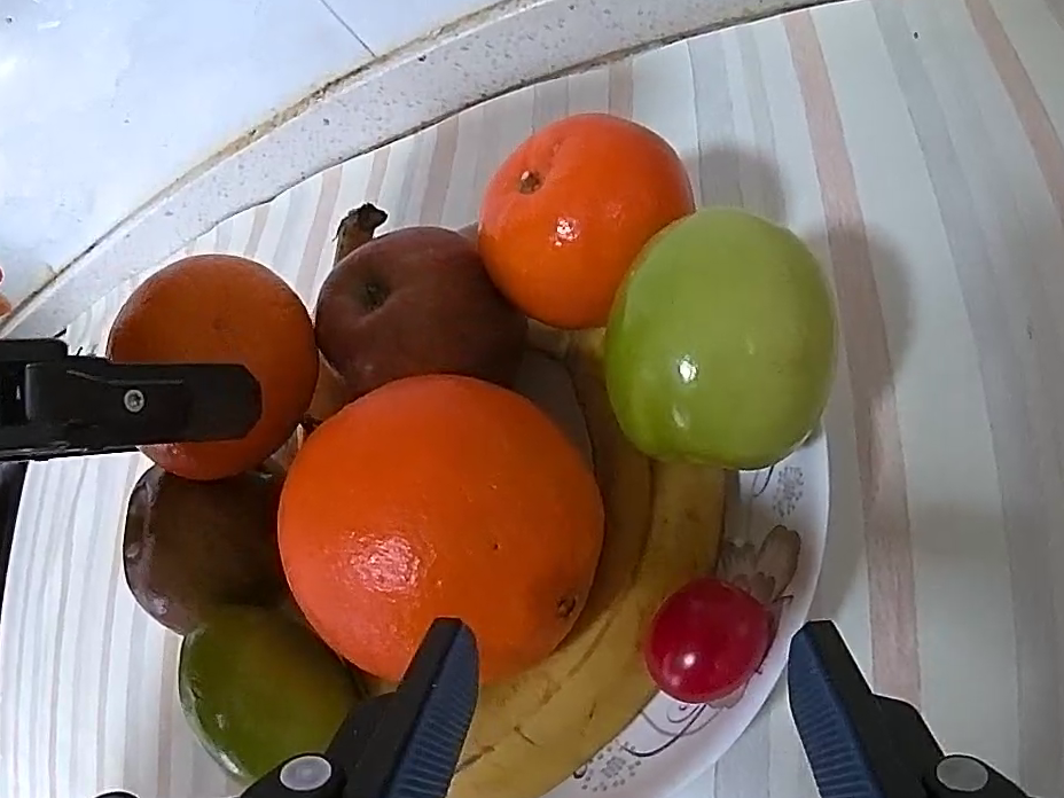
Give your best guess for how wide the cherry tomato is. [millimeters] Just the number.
31
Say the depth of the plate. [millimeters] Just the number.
173
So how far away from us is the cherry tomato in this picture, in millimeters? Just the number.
158
